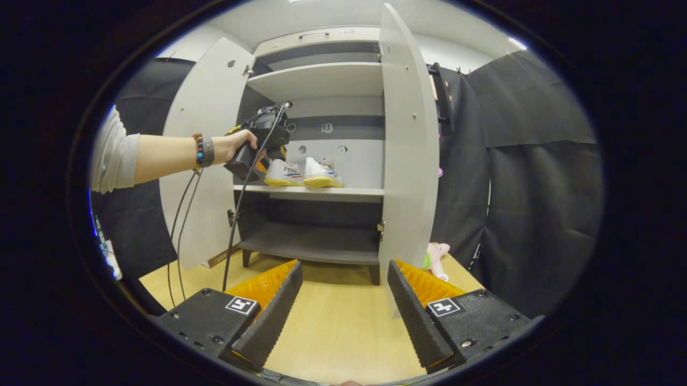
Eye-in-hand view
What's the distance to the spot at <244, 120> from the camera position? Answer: 0.481m
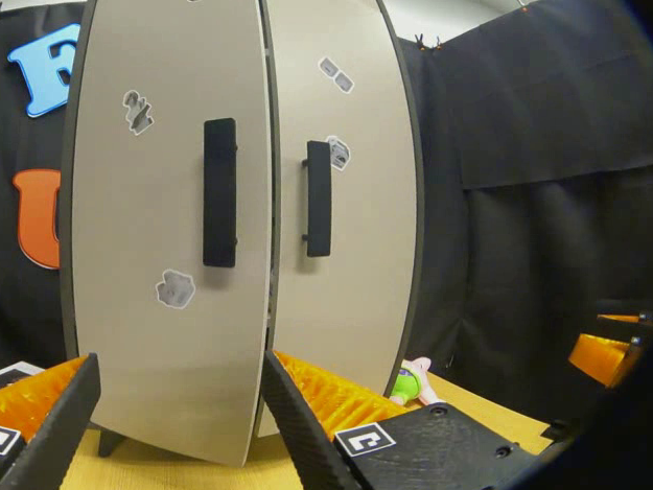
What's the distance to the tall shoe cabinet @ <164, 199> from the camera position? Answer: 0.302m
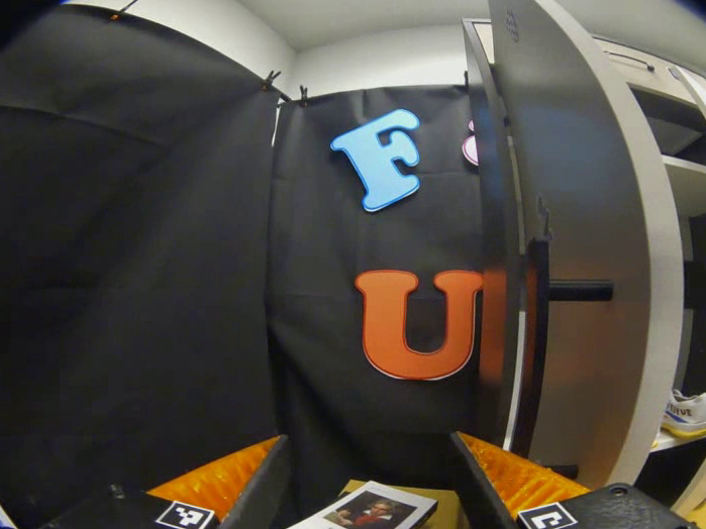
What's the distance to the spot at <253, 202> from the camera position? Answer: 0.816m
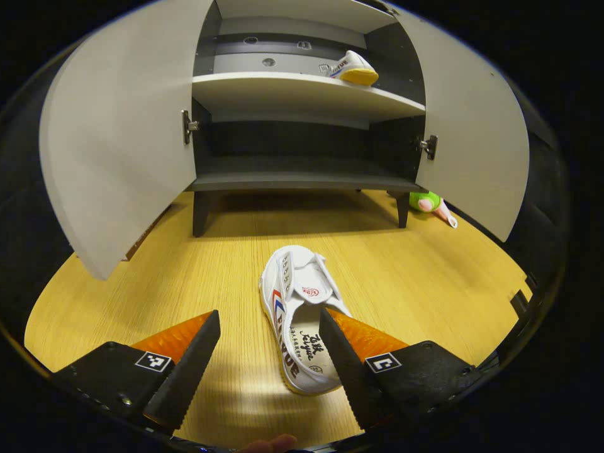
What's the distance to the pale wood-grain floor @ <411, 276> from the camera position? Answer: 0.289m
